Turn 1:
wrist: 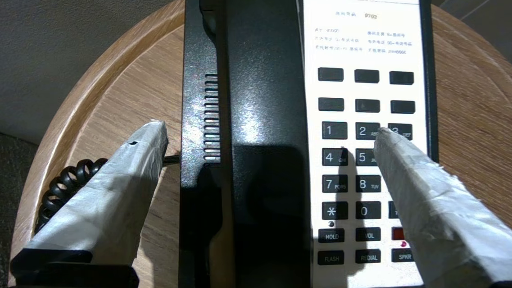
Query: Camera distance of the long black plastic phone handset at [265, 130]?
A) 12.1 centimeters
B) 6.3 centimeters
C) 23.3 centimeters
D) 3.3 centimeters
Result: A
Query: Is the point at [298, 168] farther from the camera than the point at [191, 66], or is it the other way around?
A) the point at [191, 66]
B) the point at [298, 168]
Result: A
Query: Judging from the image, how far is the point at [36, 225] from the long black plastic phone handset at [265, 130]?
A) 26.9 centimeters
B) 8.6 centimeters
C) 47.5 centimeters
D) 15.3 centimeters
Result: D
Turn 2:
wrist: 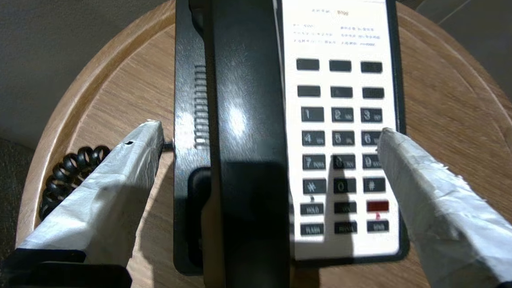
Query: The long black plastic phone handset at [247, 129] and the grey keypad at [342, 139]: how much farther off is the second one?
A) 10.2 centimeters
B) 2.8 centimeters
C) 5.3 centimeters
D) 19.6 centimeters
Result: C
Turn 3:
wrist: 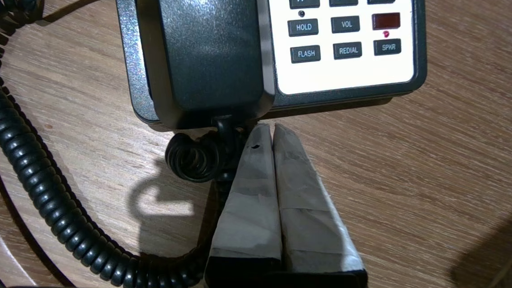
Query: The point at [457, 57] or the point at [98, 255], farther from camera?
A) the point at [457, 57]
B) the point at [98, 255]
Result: A
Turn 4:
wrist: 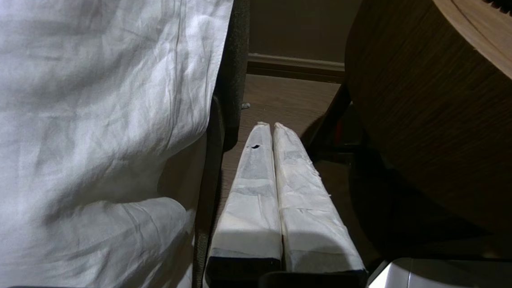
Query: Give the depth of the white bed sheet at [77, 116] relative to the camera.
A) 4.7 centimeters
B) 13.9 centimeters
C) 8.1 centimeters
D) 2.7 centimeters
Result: B
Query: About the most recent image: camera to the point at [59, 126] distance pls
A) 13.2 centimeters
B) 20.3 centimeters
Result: A
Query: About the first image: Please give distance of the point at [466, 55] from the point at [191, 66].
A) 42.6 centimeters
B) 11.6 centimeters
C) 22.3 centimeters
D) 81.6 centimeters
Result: C
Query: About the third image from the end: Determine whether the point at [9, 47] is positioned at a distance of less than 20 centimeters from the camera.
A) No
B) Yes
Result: A
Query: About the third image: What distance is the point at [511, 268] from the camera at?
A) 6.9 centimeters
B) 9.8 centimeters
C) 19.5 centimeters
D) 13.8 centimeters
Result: C
